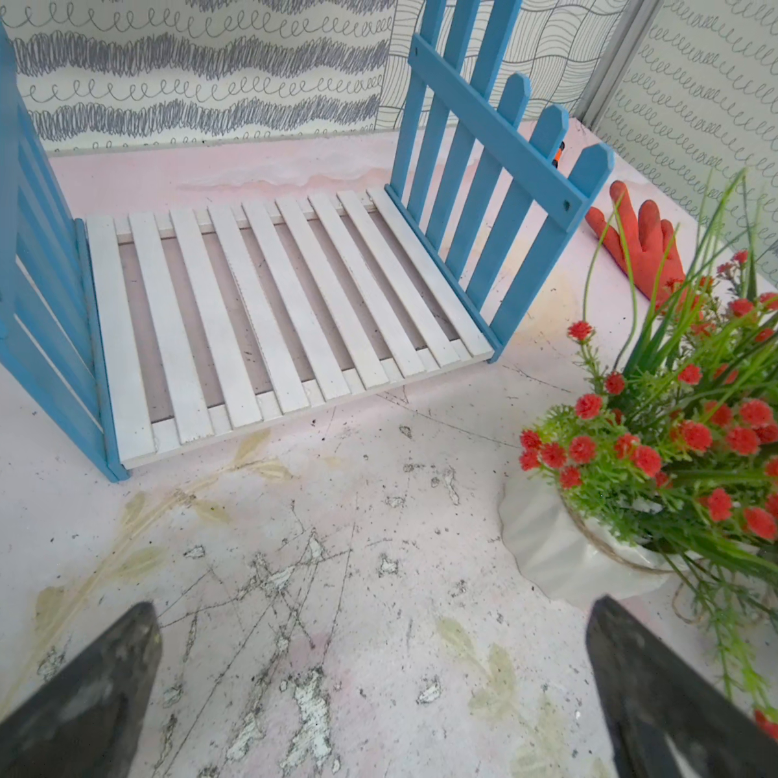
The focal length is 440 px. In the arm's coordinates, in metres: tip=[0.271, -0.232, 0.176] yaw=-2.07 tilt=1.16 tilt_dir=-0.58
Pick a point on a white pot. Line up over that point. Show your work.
White pot: at (579, 571)
Going straight down, the gripper lands at: (320, 699)
Error right in the image ≈ 0.131 m
Error up in the image ≈ 0.051 m
Image right, in the arm's axes = (cos(yaw), sin(yaw)) = (cos(-2.07), sin(-2.07)) = (-0.479, -0.878)
Image up, in the arm's axes = (-sin(yaw), cos(yaw)) = (0.878, -0.479)
Move = error right · image right + error up · image up = 0.131 · (-0.479, -0.878) + 0.051 · (0.878, -0.479) = (-0.018, -0.139) m
New position = tip + move = (0.271, -0.232) + (-0.018, -0.139) = (0.253, -0.371) m
Length of the move = √((-0.018)² + (-0.139)²) = 0.140 m
Already lined up (within 0.02 m)? 0.140 ≥ 0.02, so no
